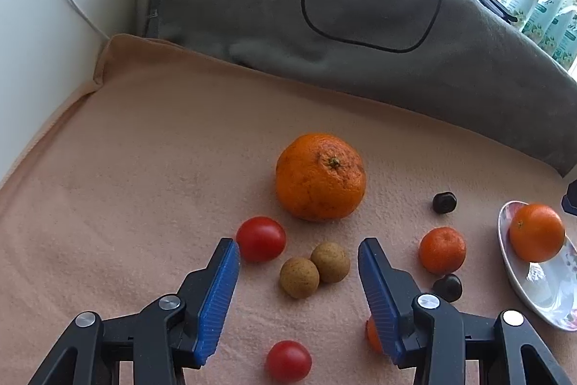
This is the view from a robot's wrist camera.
Width-wise, the large orange at column 319, row 173 comes in at 6.9 centimetres.
As the crow flies, the large orange at column 319, row 173 to the peach cloth at column 123, row 201 is 14.7 centimetres.
Looking through the camera, the peach cloth is about 19.4 centimetres away.
